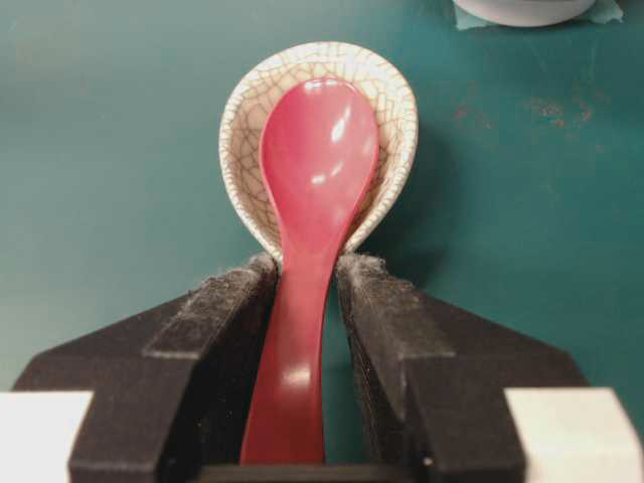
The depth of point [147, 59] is 282 mm.
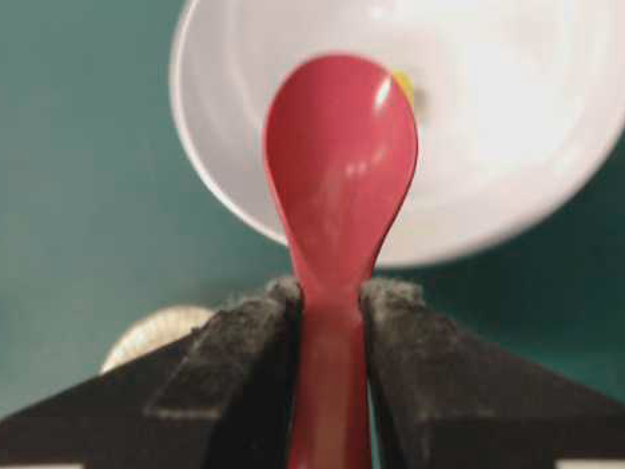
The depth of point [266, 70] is 345 mm.
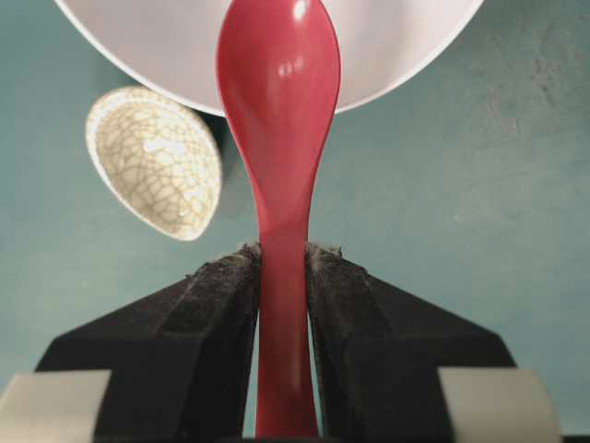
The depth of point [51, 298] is 412 mm.
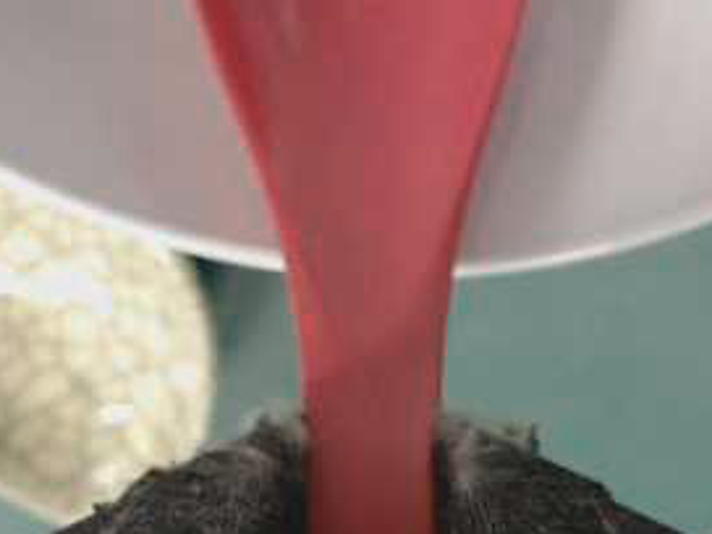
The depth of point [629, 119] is 190 mm.
